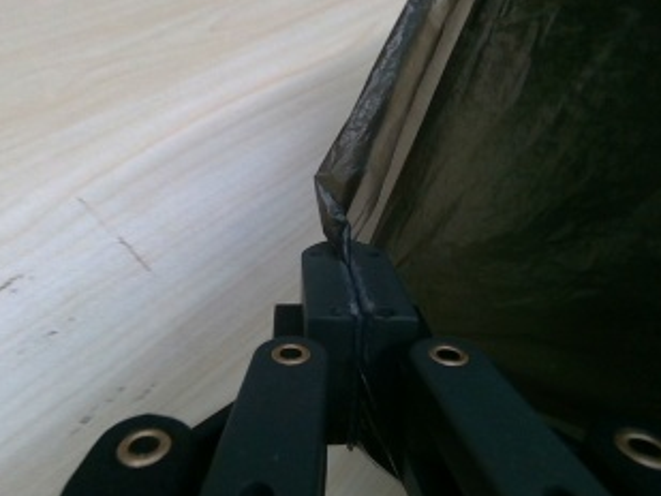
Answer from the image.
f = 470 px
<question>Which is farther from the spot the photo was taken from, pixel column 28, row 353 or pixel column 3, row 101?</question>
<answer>Pixel column 3, row 101.</answer>
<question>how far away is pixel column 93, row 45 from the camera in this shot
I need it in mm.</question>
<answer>Approx. 233 millimeters.</answer>
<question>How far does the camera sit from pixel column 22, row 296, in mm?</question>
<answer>Approx. 163 millimeters.</answer>
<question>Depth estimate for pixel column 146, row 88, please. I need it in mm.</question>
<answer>Approx. 229 millimeters.</answer>
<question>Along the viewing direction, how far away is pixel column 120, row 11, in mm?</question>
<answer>Approx. 252 millimeters.</answer>
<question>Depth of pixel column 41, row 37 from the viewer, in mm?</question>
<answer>Approx. 226 millimeters.</answer>
